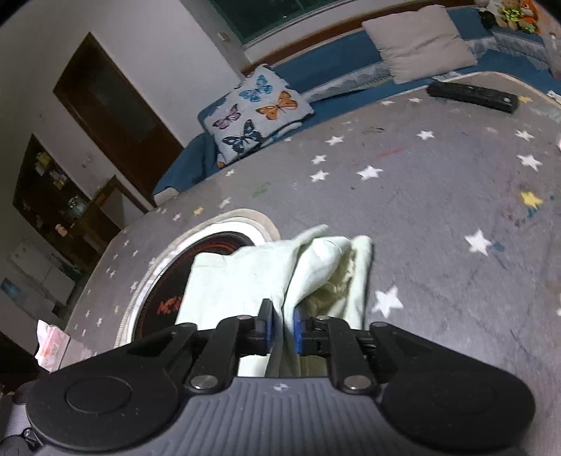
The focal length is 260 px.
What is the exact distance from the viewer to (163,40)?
1398 mm

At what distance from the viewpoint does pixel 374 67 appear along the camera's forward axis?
1316mm

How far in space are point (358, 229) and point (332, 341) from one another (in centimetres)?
17.6

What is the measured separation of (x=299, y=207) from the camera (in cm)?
31.4

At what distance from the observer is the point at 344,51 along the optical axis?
4.274 feet

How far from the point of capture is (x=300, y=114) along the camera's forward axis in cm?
140.4

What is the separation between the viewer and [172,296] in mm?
345

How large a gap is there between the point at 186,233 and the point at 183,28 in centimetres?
189.4

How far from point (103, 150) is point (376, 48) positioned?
105.21 inches

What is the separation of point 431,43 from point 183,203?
1606mm

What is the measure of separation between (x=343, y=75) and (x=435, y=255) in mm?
1684

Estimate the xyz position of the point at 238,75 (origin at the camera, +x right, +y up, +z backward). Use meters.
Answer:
(-0.322, 1.263, -1.668)

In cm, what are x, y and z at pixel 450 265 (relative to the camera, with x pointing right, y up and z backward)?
(12.7, -1.7, -16.6)

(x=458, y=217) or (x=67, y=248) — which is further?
(x=67, y=248)

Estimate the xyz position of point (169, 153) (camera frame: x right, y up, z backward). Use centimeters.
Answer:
(-107.0, 86.2, -224.8)

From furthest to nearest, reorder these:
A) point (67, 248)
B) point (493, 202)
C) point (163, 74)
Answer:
1. point (67, 248)
2. point (163, 74)
3. point (493, 202)

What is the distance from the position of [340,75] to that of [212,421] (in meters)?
1.827

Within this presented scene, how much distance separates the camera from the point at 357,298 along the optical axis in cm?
18.1

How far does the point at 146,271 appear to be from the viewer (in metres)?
0.443

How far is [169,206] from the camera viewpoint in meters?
0.612

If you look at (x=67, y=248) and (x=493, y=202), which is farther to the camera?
(x=67, y=248)

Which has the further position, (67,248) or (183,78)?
(67,248)

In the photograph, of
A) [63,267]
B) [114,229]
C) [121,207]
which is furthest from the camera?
[63,267]
